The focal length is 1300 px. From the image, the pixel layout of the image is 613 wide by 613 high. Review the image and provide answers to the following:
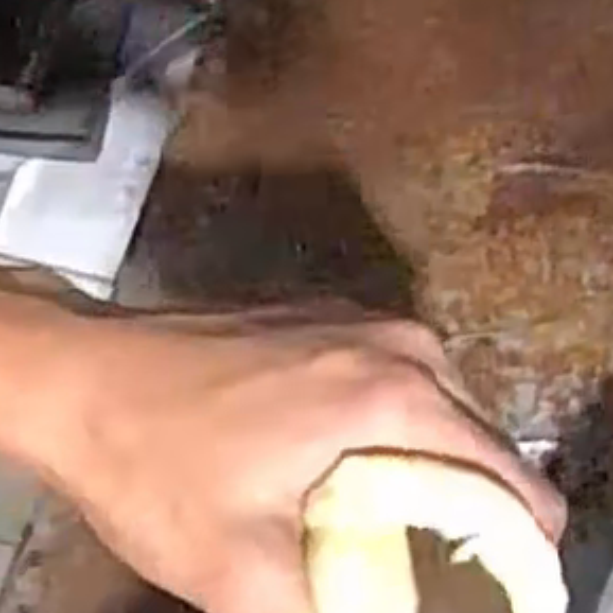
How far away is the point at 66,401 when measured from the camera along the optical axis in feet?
1.105

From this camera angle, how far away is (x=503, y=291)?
65.8 cm

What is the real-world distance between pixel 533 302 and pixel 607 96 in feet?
0.433

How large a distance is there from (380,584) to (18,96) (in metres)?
1.220

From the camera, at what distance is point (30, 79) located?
4.875 feet

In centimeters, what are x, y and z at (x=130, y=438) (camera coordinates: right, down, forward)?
(-4.3, 3.3, 33.1)

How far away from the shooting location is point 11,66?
1.490 m

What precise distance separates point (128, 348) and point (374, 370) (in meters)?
0.063

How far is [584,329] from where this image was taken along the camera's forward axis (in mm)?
650

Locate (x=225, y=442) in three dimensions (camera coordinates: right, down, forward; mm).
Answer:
(-19, 32, 317)

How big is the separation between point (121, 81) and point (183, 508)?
4.049 feet

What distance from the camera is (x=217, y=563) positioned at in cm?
31.8

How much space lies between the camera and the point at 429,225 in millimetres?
678

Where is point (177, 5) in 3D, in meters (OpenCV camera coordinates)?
(-0.144, -0.339, 1.481)

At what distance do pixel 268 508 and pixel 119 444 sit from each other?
4.3cm

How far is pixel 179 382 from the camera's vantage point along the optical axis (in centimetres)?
33.1

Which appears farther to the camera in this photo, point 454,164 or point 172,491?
point 454,164

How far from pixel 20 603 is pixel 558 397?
27.8 cm

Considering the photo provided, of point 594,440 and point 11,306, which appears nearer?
point 11,306

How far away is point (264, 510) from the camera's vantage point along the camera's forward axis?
0.314 m
